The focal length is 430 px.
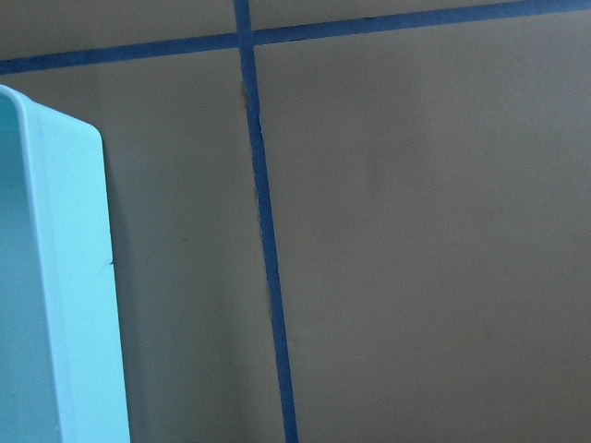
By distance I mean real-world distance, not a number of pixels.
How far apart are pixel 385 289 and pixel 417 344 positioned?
51 millimetres

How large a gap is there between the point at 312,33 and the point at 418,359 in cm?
25.5

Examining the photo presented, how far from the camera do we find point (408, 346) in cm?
32.9

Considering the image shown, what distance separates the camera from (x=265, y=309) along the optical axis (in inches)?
12.85

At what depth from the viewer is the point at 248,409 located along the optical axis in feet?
1.102

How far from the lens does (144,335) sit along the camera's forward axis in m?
0.329

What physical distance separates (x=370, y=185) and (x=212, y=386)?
197 millimetres

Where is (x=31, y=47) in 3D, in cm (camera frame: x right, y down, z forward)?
(-18.9, -12.3, 30.4)

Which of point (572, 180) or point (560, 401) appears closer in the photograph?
point (572, 180)

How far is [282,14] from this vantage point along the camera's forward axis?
0.984ft

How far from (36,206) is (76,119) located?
0.284 ft

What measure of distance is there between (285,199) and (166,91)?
115mm

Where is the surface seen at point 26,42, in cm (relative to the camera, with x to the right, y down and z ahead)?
(-19.3, -12.7, 30.3)

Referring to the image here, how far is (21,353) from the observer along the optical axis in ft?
1.068

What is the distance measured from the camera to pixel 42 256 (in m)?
0.222

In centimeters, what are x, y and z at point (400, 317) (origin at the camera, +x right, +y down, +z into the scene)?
(7.9, 7.4, 32.6)

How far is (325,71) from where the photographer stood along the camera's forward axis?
0.305 m

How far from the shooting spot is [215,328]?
0.328 m

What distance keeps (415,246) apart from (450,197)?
0.147ft

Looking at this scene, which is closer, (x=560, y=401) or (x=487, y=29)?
(x=487, y=29)
